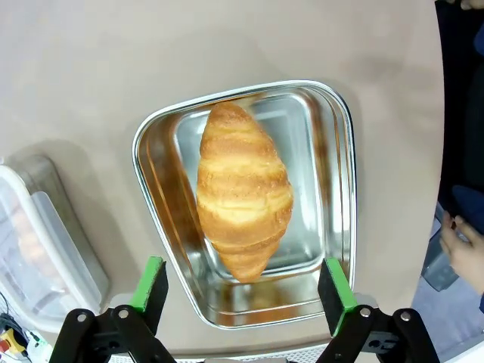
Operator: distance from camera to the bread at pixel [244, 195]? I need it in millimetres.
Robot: 169 mm
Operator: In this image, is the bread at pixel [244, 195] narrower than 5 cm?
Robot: Nope
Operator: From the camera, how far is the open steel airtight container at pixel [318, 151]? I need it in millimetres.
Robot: 197 mm
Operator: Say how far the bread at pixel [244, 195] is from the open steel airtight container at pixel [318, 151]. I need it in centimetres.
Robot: 7 cm
